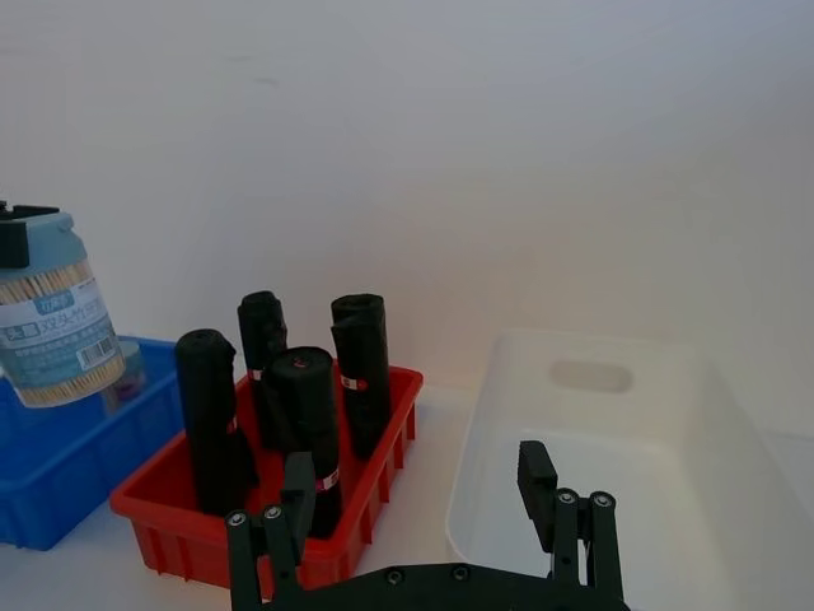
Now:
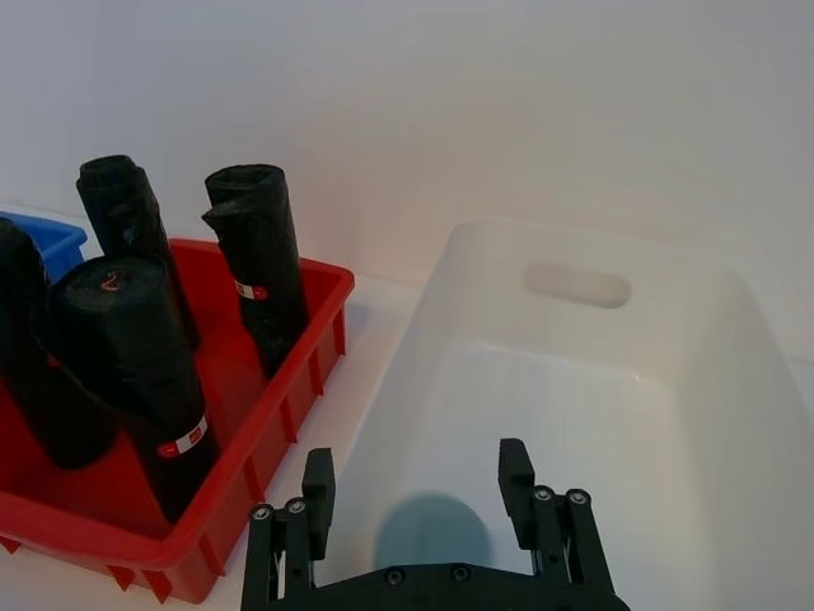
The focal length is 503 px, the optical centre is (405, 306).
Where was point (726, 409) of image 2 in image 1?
[716, 456]
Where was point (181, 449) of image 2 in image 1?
[325, 487]
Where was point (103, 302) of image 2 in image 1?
[298, 373]
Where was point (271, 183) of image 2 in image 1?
[376, 306]
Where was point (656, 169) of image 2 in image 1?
[639, 290]
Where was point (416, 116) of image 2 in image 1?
[461, 261]
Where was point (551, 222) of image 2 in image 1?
[566, 332]
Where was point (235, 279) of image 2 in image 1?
[343, 375]
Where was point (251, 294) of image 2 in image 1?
[355, 386]
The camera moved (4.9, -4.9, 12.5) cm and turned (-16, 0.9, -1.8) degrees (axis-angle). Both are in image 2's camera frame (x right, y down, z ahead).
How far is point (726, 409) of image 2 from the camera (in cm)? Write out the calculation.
Same point in image 1: (716, 456)
Lens distortion: small
Corrected for the turn = (716, 456) rotated by (16, -0.9, 1.8) degrees = (689, 320)
Parallax in y = 320 − 409 = -89 px
Pixels from centre = 320 − 306 = 14 px
Depth = (focal length × move down − pixels from centre × move ahead) / parallax = (503 × (-4.9) − 14 × 12.5) / (-89) = (-2464.7 − 175) / (-89) = -2639.7 / (-89) = 29.7 cm
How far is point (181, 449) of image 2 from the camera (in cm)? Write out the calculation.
Same point in image 1: (325, 487)
Lens distortion: small
Corrected for the turn = (325, 487) rotated by (16, -0.9, 1.8) degrees = (318, 337)
Parallax in x = 318 − 181 = 137 px
Pixels from centre = 318 − 405 = -87 px
Depth = (focal length × move right − pixels from centre × move ahead) / parallax = (503 × 4.9 − (-87) × 12.5) / 137 = (2464.7 − (-1087.5)) / 137 = 3552.2 / 137 = 25.9 cm
